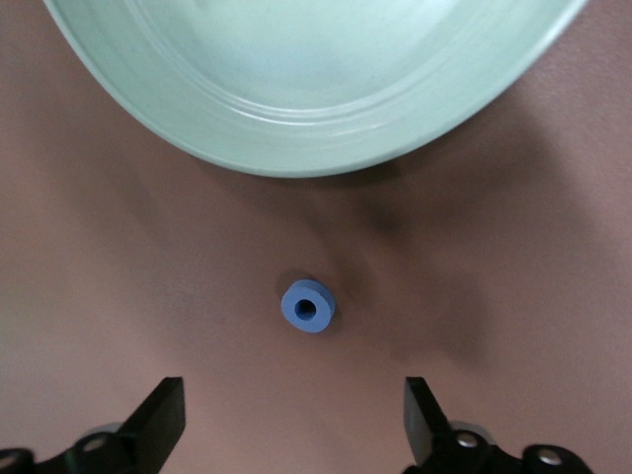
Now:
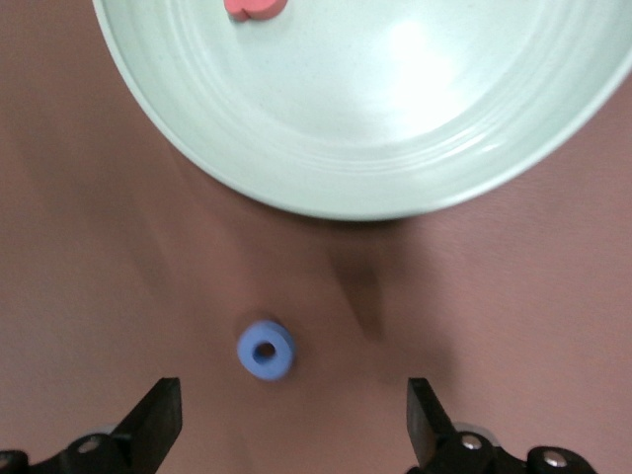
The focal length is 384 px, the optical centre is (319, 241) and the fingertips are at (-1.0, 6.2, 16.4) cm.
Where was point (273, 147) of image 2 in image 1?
[259, 112]
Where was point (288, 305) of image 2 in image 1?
[322, 261]
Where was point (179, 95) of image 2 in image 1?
[158, 84]
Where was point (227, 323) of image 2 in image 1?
[269, 287]
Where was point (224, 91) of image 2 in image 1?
[200, 65]
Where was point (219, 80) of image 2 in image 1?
[192, 55]
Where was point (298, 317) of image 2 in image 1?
[334, 270]
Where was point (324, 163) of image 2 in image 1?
[312, 115]
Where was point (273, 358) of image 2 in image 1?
[315, 313]
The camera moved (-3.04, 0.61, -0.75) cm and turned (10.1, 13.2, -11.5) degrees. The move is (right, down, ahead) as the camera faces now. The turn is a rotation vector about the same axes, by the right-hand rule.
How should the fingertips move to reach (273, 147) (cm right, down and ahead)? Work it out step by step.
Same point in image 1: (259, 112)
Lens distortion: small
With the camera's turn undone = (259, 112) rotated by (-10.1, -13.2, 11.5) degrees = (190, 160)
Parallax in x = 190 - 273 = -83 px
Pixels from centre = 190 - 319 = -129 px
Depth = (focal length × move right - pixels from centre × move ahead) / parallax = (384 × (-3.04) - (-129) × (-0.75)) / (-83) = (-1167.36 - 96.75) / (-83) = -1264.11 / (-83) = 15.2 cm
Right of the camera = (x - centre x) × depth / focal length = (273 - 319) × 15.2 / 384 = -1.8 cm
Down from the camera = (y - centre y) × depth / focal length = (147 - 241) × 15.2 / 384 = -3.7 cm
From the fingertips = (right, down, depth) - fingertips = (-1.8, -3.7, 15.2) - (-1.0, 6.2, 16.4) = (-0.8, -9.9, -1.2) cm
If I closed now, would that point be between the fingertips? no
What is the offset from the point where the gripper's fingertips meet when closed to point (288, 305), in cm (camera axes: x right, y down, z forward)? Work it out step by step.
Same point in image 1: (322, 261)
Lens distortion: small
With the camera's turn undone = (322, 261) rotated by (-10.1, -13.2, 11.5) degrees = (220, 323)
Parallax in x = 220 - 288 = -68 px
Pixels from centre = 220 - 319 = -99 px
Depth = (focal length × move right - pixels from centre × move ahead) / parallax = (384 × (-3.04) - (-99) × (-0.75)) / (-68) = (-1167.36 - 74.25) / (-68) = -1241.61 / (-68) = 18.3 cm
Right of the camera = (x - centre x) × depth / focal length = (288 - 319) × 18.3 / 384 = -1.5 cm
Down from the camera = (y - centre y) × depth / focal length = (305 - 241) × 18.3 / 384 = 3.1 cm
From the fingertips = (right, down, depth) - fingertips = (-1.5, 3.1, 18.3) - (-1.0, 6.2, 16.4) = (-0.5, -3.1, 1.9) cm
If I closed now, would that point be between the fingertips? no
